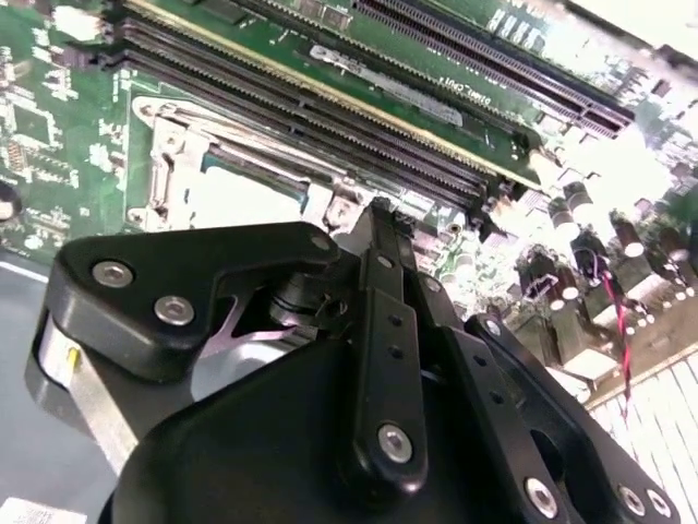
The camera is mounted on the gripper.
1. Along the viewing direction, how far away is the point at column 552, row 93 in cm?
13
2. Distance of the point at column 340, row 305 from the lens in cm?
11
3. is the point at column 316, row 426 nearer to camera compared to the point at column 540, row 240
Yes
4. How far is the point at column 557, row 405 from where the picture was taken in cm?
10
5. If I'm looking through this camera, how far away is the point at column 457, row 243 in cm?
18
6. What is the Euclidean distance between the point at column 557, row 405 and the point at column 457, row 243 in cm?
9
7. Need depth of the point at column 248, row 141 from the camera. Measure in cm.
16
